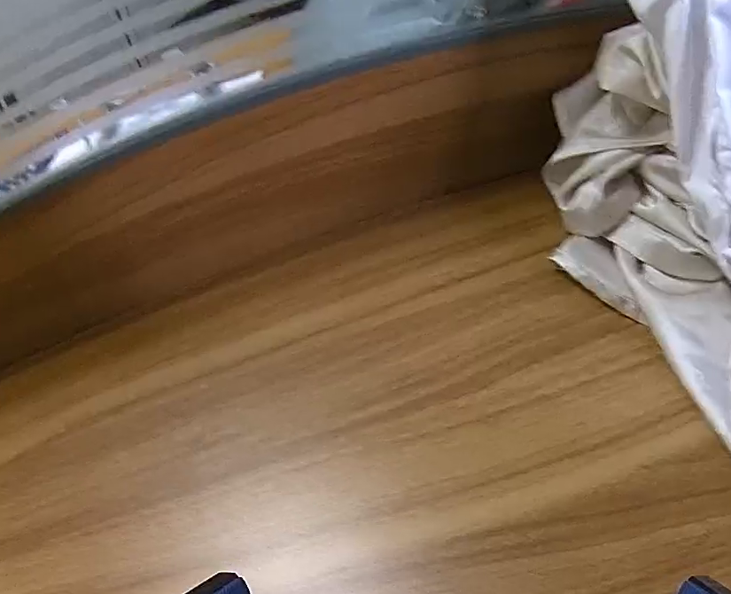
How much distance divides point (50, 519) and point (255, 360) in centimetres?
20.4

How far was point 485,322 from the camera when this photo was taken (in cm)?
46.4

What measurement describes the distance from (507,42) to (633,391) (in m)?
0.320

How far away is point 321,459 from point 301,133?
283 millimetres

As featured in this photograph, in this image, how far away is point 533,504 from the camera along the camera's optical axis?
0.354 meters

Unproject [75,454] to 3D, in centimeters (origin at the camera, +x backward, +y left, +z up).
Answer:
(-49.0, 23.8, -11.5)

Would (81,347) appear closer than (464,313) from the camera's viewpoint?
No

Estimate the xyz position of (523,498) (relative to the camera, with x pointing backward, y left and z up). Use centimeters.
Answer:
(-35.9, -8.9, -11.4)

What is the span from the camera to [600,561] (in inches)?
12.50

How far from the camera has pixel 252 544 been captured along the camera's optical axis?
0.389m

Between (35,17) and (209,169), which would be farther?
(209,169)

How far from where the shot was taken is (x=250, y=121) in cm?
54.4

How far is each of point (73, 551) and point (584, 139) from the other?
468 mm

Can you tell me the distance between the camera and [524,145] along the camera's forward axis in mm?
591

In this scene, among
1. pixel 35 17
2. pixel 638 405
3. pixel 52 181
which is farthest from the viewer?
pixel 52 181

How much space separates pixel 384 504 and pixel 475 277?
0.643 feet

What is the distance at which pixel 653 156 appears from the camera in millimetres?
413

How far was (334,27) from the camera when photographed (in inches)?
20.45

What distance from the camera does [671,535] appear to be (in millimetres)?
315

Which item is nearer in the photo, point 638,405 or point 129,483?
point 638,405

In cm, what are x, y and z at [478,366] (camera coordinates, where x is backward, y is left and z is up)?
(-43.7, -7.5, -4.6)

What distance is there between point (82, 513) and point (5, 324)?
249 millimetres

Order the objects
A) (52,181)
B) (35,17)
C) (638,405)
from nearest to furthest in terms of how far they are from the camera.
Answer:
(638,405), (35,17), (52,181)
